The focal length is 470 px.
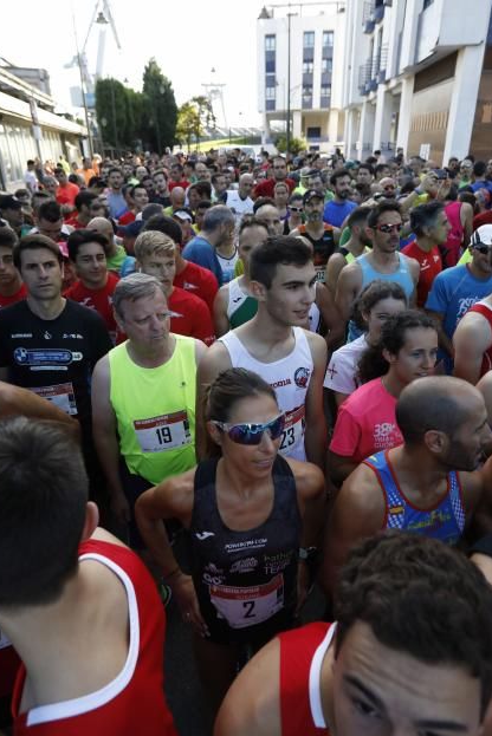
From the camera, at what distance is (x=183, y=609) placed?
7.45 ft

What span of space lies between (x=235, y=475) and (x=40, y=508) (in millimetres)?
1007

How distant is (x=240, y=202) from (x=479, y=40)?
45.6ft

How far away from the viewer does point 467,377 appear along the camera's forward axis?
3135mm

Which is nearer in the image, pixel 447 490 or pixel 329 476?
pixel 447 490

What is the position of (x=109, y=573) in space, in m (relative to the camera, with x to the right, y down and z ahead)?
(-0.39, 0.58, 1.35)

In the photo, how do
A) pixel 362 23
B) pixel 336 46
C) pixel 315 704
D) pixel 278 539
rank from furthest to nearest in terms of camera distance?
pixel 336 46
pixel 362 23
pixel 278 539
pixel 315 704

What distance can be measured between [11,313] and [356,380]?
7.77ft

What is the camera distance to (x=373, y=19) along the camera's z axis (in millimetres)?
31849

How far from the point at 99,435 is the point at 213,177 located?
10431 mm

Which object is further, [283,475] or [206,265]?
[206,265]

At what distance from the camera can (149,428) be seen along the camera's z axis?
9.04 ft

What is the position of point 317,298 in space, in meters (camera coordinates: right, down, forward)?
(0.71, -0.69, 4.66)

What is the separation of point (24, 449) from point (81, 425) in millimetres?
2280

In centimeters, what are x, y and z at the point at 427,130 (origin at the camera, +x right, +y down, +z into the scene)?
(835, -1095, 2158)

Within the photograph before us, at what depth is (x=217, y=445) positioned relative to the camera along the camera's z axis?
7.34 ft

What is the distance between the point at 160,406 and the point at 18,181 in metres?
24.8

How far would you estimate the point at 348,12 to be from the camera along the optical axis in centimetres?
4459

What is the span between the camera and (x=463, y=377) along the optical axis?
10.4 feet

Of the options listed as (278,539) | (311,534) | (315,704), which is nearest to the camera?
(315,704)

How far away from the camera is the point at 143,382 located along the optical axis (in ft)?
9.04

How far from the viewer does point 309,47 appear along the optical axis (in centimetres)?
7643

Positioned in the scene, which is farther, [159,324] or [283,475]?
[159,324]
